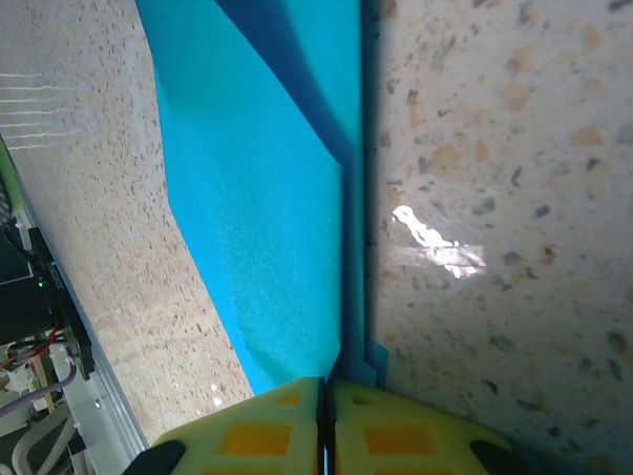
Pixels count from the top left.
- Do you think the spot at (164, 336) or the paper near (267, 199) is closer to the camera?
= paper near (267, 199)
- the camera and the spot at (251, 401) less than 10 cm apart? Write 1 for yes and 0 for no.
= 1
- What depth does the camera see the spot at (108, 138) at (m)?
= 0.187
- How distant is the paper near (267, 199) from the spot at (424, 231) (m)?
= 0.034
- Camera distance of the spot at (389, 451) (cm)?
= 6.7
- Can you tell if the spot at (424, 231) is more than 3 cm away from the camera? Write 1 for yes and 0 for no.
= 1
